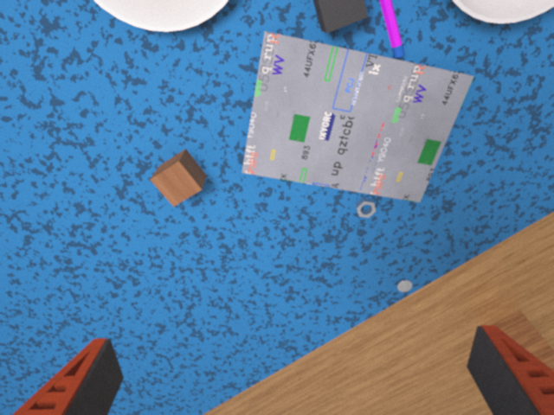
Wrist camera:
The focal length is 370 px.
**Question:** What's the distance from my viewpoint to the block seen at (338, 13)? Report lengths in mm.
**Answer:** ~290mm

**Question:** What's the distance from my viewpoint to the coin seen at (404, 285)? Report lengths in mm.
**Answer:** ~470mm

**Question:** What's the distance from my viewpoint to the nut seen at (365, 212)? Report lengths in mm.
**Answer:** ~412mm

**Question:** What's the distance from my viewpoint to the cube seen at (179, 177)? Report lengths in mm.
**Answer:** ~353mm

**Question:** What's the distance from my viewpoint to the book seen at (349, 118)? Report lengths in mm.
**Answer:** ~356mm

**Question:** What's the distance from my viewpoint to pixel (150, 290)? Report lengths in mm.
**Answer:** ~464mm

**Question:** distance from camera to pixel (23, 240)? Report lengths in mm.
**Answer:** ~423mm

